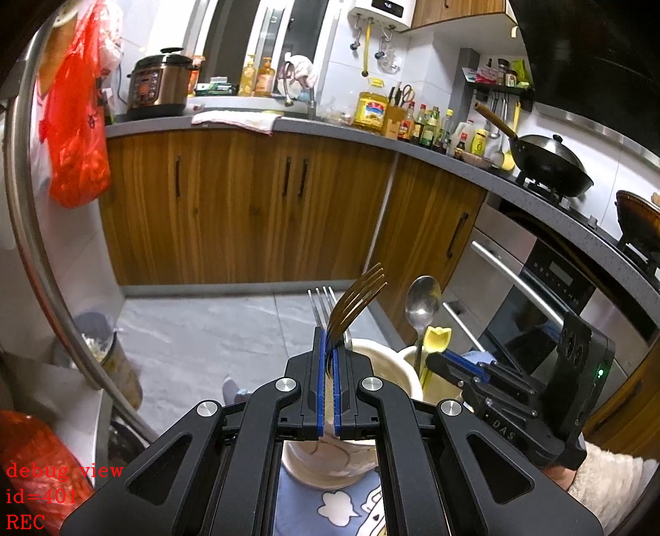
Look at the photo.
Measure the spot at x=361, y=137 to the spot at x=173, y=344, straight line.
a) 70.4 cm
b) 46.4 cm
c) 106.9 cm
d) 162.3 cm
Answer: c
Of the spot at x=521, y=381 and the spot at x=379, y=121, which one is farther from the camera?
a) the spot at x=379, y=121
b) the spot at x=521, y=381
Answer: a
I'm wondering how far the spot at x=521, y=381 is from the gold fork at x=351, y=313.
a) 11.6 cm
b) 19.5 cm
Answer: b
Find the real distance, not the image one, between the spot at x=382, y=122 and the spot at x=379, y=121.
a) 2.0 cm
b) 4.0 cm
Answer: a
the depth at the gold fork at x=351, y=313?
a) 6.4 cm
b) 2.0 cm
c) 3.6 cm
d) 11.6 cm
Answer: d
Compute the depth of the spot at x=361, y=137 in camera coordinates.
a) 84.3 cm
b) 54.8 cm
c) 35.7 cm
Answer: a
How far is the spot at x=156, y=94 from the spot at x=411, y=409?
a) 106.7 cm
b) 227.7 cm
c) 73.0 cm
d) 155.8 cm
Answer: a
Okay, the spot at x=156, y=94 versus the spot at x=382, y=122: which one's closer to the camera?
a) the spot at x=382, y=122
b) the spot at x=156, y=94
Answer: b
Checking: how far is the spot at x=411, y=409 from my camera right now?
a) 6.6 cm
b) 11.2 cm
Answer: a
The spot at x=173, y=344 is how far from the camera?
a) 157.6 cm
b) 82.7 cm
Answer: b
